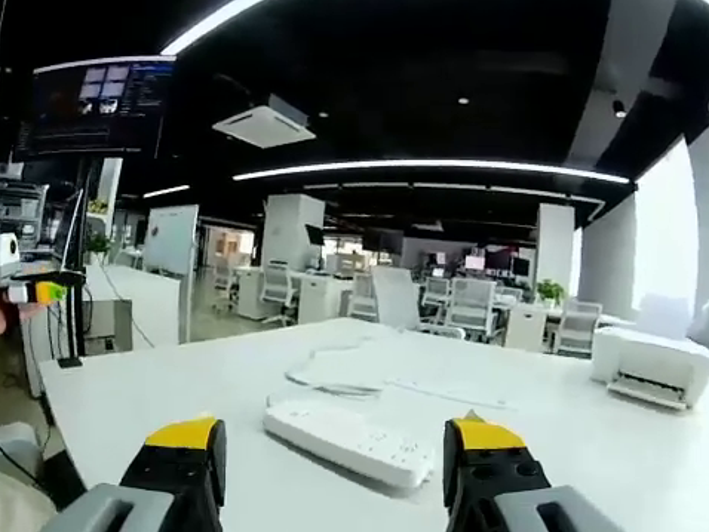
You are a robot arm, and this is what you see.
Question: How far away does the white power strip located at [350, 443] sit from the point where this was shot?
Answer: 0.32 metres

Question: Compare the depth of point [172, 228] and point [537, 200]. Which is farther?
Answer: point [537, 200]

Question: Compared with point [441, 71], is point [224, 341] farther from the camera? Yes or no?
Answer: no

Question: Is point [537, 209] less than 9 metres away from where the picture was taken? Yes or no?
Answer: yes

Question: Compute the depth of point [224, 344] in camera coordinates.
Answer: 0.73 metres

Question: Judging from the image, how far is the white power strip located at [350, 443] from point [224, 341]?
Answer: 0.56 metres

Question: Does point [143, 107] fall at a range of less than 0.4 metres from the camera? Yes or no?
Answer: no

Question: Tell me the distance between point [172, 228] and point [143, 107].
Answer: 1.98 metres

